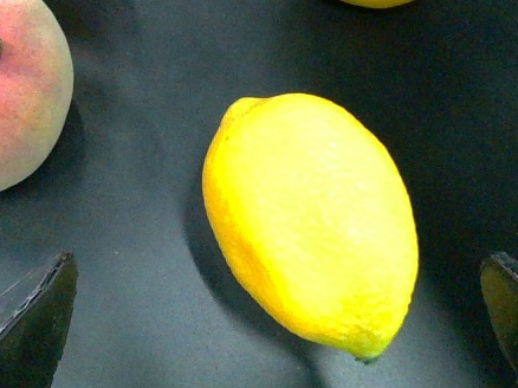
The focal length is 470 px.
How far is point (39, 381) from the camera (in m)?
0.085
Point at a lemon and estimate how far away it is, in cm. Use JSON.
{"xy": [309, 209], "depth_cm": 13.6}
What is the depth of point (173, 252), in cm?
18.2
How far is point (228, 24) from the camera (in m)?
0.223
